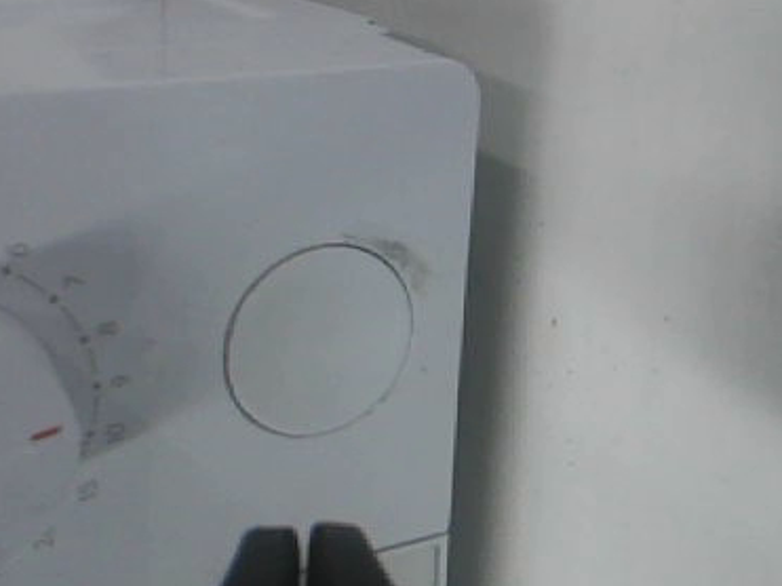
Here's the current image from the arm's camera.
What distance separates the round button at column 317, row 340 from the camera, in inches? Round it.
7
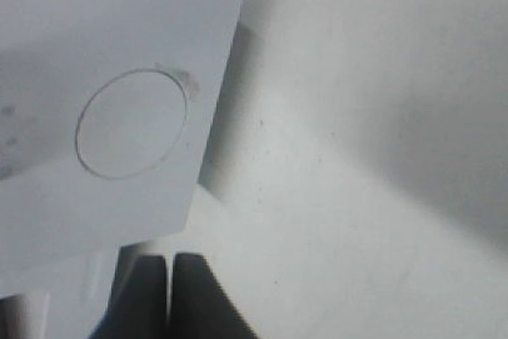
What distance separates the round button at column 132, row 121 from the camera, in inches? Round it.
7
